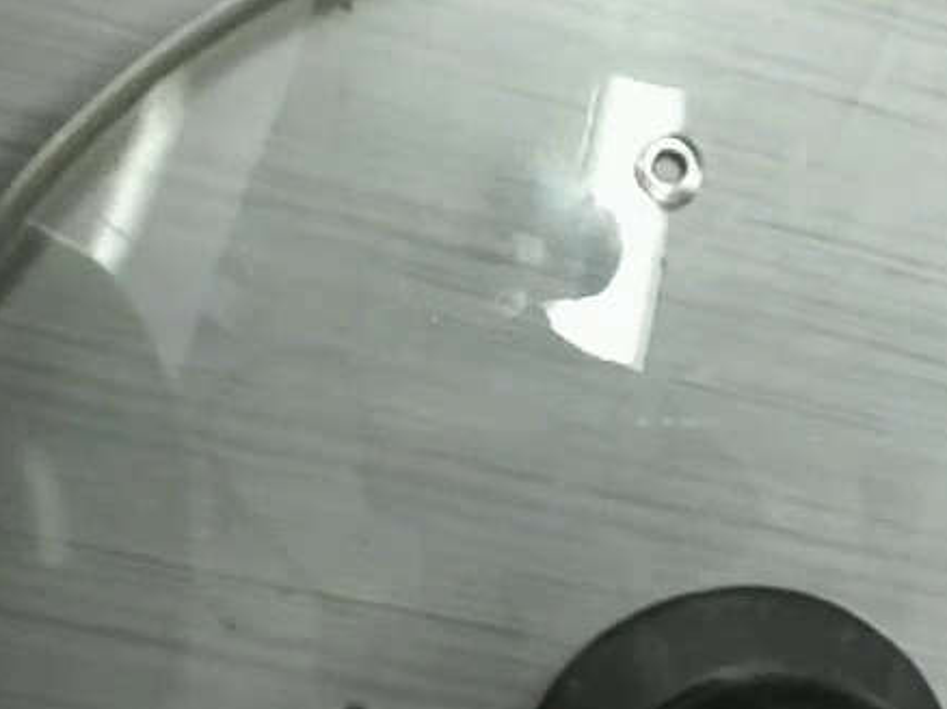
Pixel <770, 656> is 35 mm above the table.
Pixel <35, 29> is 0 mm above the table.
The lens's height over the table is 233 mm.
